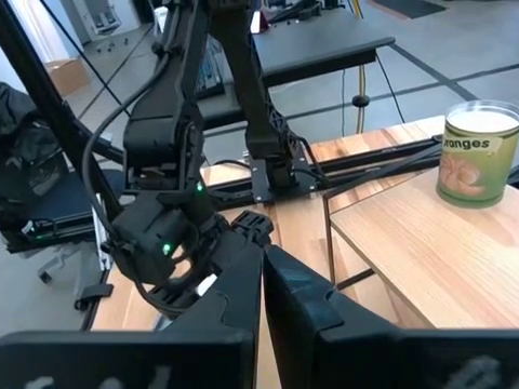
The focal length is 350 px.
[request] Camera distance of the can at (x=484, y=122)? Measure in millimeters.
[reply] 351 millimeters
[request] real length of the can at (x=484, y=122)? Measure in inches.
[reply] 4.6 inches
